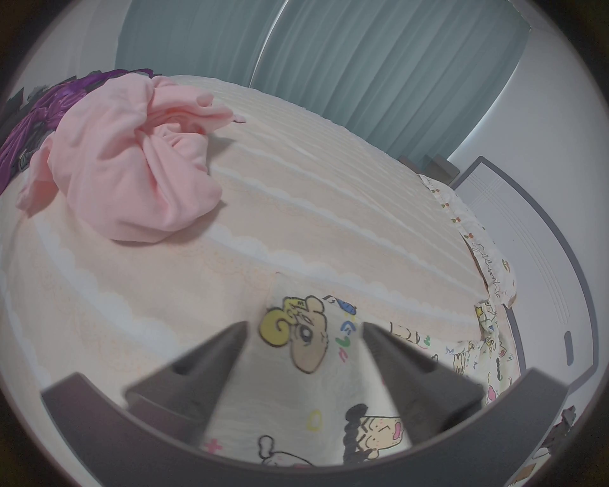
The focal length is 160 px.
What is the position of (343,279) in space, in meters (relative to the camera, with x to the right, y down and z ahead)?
(0.034, 0.030, 0.132)

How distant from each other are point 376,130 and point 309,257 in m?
1.359

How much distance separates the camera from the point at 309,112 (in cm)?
69.5

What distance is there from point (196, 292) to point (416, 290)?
21.4cm

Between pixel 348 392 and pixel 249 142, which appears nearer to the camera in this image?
pixel 348 392

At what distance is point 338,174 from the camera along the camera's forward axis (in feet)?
0.882

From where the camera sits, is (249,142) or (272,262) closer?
(272,262)

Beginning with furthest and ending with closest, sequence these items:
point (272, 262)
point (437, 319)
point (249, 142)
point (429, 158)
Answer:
point (429, 158)
point (249, 142)
point (437, 319)
point (272, 262)

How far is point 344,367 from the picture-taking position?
3.31 inches

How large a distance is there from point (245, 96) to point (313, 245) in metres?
0.689

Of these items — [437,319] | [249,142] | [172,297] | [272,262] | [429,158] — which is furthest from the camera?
[429,158]

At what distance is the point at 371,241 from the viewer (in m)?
0.185

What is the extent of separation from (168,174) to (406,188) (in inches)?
23.11

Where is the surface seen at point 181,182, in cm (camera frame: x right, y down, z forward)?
(-7.6, -3.8, 8.5)

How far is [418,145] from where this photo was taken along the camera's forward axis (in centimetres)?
106.6

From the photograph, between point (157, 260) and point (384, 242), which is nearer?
point (157, 260)

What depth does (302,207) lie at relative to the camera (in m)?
0.169

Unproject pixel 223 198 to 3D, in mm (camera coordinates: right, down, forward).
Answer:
(-70, -39, 133)

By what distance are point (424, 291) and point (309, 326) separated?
6.70 inches

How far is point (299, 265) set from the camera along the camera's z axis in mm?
124

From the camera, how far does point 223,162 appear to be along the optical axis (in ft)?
0.544

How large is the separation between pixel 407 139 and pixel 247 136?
140.9 centimetres

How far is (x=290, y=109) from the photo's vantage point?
552 mm
